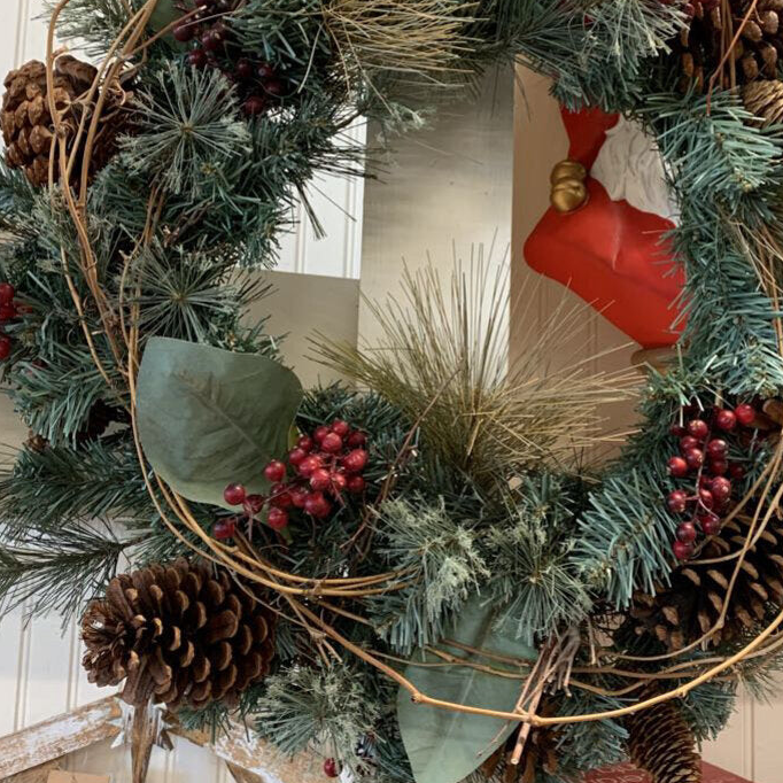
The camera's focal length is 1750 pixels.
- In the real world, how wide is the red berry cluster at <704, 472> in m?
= 0.042
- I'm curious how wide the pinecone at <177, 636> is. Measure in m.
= 0.105
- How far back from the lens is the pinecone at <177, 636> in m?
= 0.936
